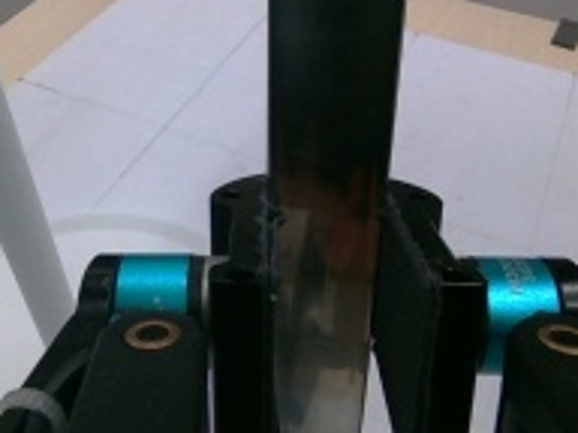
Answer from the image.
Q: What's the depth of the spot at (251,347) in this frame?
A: About 7.6 centimetres
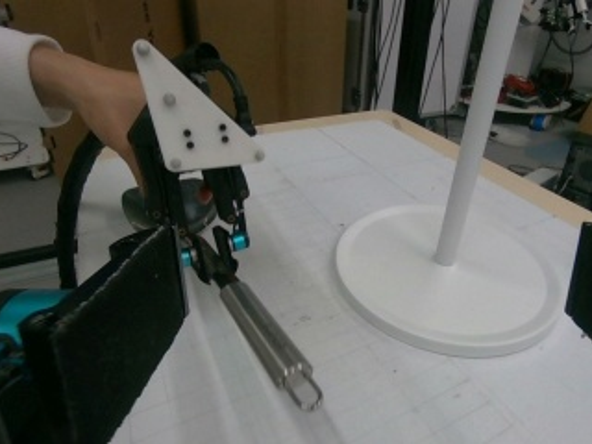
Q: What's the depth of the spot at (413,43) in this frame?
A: About 139.4 centimetres
